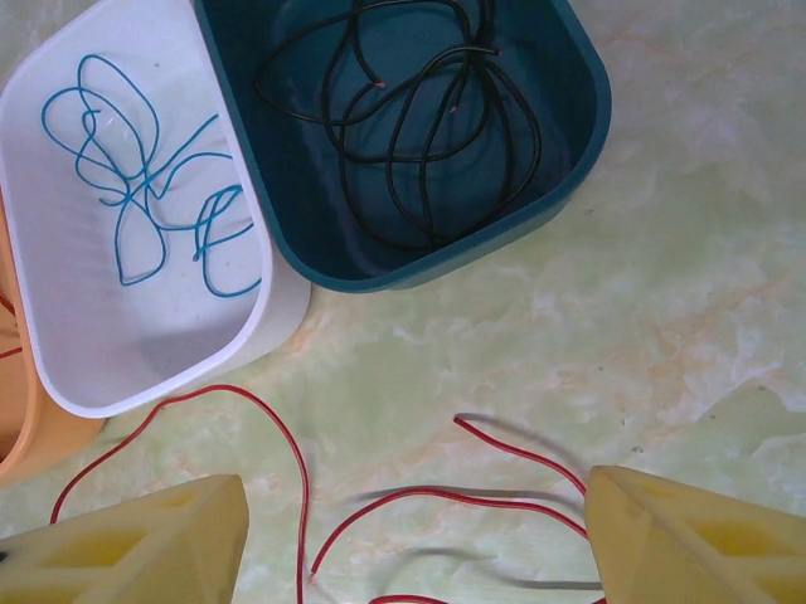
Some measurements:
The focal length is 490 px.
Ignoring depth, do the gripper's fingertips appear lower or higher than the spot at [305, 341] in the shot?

lower

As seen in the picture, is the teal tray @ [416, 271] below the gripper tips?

no

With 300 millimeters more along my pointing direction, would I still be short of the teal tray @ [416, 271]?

no

